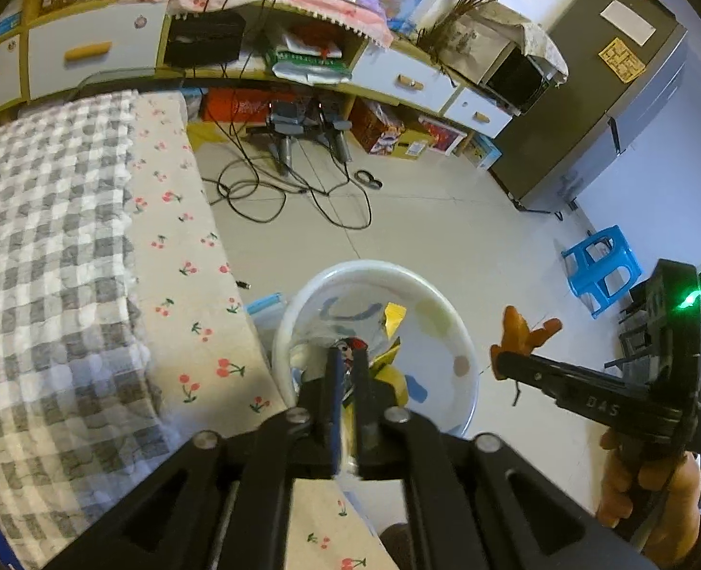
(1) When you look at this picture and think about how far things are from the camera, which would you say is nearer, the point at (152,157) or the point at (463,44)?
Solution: the point at (152,157)
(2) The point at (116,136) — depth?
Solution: 194 millimetres
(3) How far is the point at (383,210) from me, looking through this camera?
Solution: 830 millimetres
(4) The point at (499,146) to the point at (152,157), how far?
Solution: 1747 millimetres
